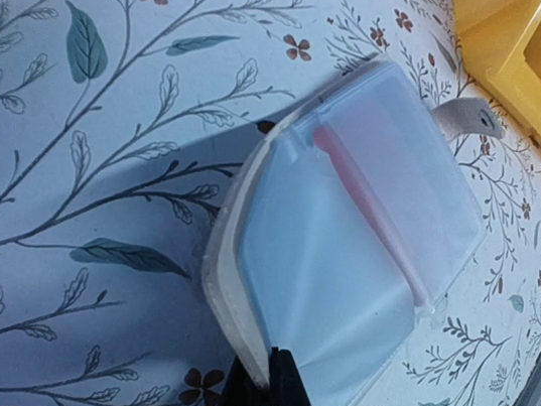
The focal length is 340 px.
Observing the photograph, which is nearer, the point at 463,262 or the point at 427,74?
the point at 463,262

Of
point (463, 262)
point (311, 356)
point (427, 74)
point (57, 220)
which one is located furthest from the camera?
point (427, 74)

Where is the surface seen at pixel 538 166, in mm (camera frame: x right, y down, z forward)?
(243, -30, 245)

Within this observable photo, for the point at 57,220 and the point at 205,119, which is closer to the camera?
the point at 57,220

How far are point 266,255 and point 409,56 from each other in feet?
0.467

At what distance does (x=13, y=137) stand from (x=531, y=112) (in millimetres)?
289

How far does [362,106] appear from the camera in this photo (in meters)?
0.135

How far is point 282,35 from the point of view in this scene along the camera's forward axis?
0.131m

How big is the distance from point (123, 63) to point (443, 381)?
199 millimetres

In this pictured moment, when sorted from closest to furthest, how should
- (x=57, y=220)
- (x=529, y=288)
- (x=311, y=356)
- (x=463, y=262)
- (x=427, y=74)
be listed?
(x=57, y=220)
(x=311, y=356)
(x=463, y=262)
(x=427, y=74)
(x=529, y=288)

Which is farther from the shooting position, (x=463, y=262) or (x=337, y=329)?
(x=463, y=262)

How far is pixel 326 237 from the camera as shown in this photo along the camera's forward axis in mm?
119

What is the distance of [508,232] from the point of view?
0.636 feet

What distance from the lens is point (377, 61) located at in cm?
15.5

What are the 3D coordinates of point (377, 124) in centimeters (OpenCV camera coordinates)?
(4.5, -3.3, 13.7)

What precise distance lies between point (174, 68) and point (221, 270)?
0.069 m

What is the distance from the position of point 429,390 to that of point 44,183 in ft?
0.594

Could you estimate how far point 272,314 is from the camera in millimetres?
104

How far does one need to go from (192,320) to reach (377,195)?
0.270 ft

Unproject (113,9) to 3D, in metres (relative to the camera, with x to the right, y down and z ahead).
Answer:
(-0.056, -0.069, 0.100)

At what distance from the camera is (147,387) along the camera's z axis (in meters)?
0.088

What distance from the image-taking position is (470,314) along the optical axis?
16.1 centimetres

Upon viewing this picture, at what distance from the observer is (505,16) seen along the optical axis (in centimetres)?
15.4
